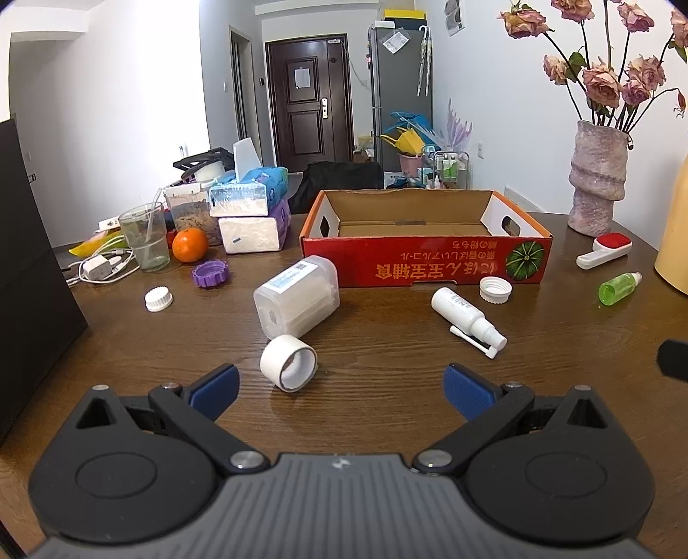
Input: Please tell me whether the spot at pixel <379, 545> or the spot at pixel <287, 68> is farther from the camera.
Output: the spot at pixel <287, 68>
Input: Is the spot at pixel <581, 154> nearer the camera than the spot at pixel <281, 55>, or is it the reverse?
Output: the spot at pixel <581, 154>
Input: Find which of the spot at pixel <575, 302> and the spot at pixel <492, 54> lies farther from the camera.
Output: the spot at pixel <492, 54>
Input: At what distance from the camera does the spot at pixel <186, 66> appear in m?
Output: 2.04 m
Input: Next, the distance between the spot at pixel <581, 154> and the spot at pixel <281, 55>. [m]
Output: 4.74 m
